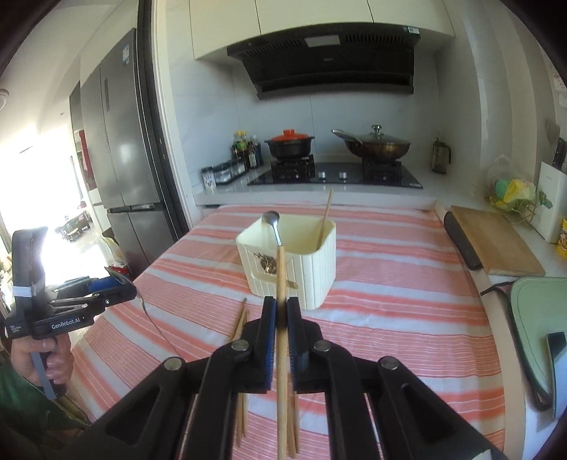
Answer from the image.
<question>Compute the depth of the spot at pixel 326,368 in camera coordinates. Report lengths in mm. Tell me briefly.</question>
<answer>Estimated at 70 mm.</answer>
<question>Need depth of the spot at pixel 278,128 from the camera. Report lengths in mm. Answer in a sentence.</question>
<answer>I'd say 1219 mm.</answer>
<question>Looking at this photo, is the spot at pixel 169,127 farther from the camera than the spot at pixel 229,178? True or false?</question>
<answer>false</answer>
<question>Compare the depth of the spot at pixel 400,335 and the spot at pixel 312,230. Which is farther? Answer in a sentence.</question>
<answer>The spot at pixel 312,230 sits farther back.</answer>
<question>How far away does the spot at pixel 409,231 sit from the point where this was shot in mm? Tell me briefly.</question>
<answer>About 559 mm.</answer>
